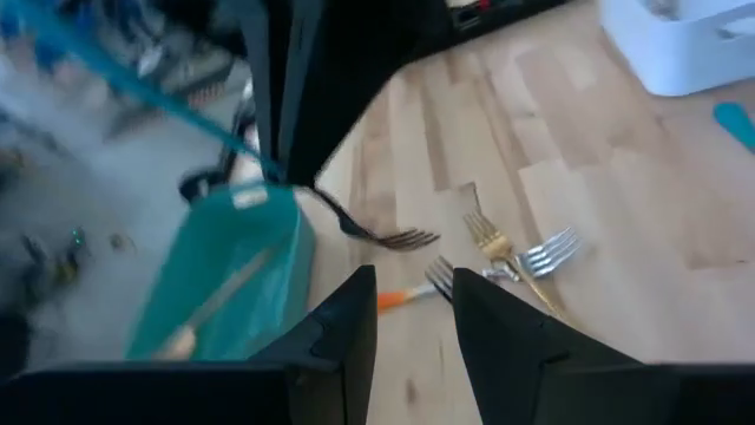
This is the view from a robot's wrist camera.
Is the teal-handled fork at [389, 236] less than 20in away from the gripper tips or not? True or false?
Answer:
true
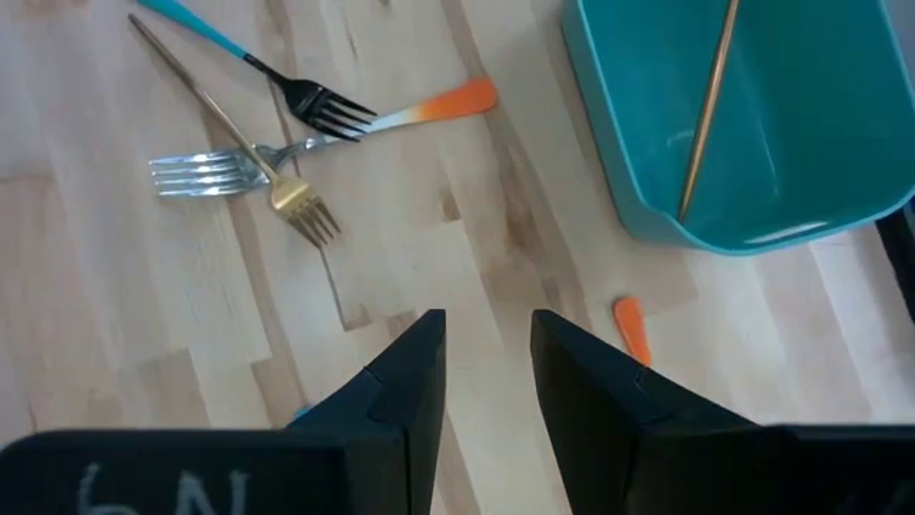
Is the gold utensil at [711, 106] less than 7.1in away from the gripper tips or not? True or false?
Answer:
false
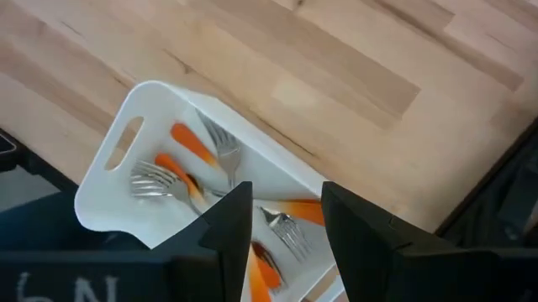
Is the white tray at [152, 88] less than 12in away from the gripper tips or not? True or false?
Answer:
true
